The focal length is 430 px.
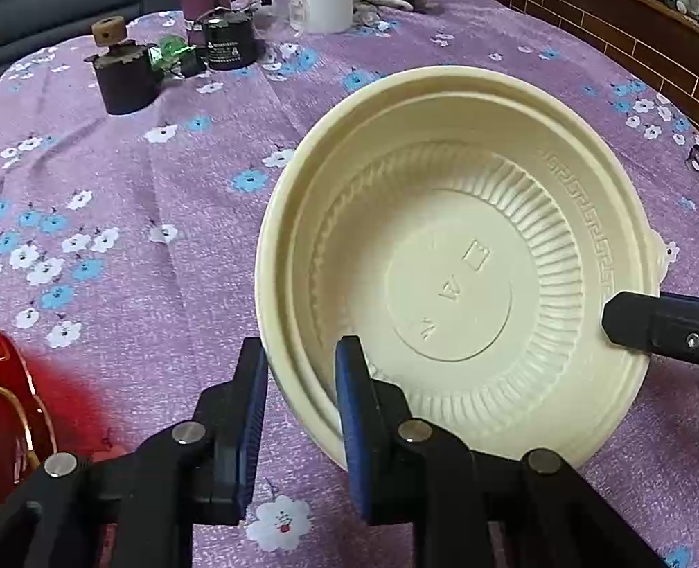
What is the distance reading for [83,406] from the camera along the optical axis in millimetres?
169

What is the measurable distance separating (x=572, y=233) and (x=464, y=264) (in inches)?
1.92

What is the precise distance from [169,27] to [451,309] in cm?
59.6

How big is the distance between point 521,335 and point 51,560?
16.8 cm

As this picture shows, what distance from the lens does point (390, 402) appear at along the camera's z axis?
9.6 cm

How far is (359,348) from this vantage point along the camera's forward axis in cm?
11.5

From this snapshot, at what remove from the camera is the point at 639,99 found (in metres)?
0.373

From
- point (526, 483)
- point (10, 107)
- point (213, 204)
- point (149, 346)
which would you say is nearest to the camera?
point (526, 483)

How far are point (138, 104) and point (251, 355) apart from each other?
1.146ft

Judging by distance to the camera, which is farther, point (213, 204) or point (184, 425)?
point (213, 204)

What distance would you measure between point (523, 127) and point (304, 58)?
316 millimetres

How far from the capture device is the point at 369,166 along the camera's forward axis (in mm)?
150

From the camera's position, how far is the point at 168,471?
67 mm

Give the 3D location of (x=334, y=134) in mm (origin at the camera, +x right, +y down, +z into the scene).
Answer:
(-4, -47, 129)

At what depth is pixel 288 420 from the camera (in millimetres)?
177

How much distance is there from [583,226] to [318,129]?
0.371ft

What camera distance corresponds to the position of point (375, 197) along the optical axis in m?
0.157

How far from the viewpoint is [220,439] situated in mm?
79

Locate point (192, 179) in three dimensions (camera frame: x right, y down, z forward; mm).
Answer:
(-110, -73, 279)

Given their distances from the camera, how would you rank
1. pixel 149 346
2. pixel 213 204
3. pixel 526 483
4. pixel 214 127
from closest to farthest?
pixel 526 483
pixel 149 346
pixel 213 204
pixel 214 127

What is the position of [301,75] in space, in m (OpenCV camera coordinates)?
(-0.044, -0.205, 0.381)

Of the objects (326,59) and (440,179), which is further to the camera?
(326,59)

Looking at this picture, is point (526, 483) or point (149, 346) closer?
point (526, 483)
